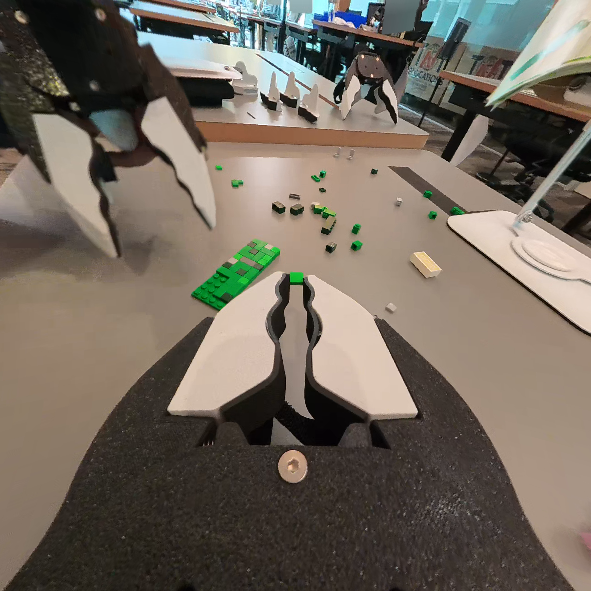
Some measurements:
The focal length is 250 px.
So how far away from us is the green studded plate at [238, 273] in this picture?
~0.232 m
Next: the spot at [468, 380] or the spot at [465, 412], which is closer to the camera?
The spot at [465, 412]
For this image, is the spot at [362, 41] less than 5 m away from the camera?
Yes
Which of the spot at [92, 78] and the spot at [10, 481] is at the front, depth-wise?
The spot at [10, 481]
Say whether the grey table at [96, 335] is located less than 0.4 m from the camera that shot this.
Yes
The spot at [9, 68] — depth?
~0.146 m
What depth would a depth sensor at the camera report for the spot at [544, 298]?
~0.276 m
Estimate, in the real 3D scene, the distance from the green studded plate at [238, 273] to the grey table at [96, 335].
~0.116 m
